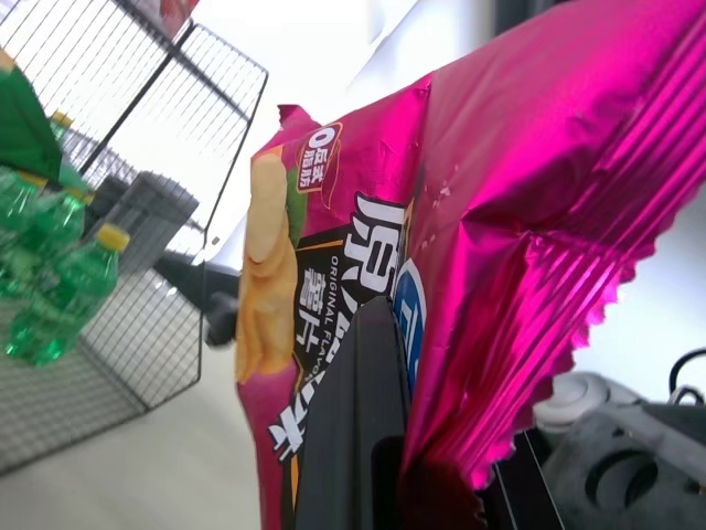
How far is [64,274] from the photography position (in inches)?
15.96

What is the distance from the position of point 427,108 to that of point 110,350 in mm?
556

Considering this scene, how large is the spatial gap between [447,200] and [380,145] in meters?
0.048

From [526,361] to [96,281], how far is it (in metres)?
0.452

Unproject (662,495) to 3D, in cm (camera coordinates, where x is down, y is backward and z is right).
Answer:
(11.1, -20.9, 15.2)

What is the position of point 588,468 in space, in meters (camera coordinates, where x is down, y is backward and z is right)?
(0.119, -0.254, 0.140)

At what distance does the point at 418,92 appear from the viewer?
0.332ft

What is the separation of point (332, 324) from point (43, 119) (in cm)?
19.3

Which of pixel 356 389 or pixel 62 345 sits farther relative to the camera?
pixel 62 345

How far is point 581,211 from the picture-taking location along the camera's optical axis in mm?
58

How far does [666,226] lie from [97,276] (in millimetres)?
465

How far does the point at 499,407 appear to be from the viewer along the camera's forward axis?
0.061m

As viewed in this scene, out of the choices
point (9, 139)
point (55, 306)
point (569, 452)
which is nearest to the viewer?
point (9, 139)

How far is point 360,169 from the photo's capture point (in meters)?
0.118

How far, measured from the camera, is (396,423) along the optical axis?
0.064 metres

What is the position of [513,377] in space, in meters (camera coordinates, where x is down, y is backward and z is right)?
(0.015, -0.060, 0.022)

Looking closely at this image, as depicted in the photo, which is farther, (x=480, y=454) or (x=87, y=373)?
(x=87, y=373)

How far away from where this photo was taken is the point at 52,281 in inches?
15.92

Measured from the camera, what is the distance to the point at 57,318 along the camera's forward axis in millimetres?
413

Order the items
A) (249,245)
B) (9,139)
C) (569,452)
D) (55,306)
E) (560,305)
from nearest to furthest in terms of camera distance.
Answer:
(560,305), (249,245), (9,139), (569,452), (55,306)

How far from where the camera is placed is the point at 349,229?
12.0cm

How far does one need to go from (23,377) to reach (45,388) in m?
0.022

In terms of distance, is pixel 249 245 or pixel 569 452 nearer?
pixel 249 245
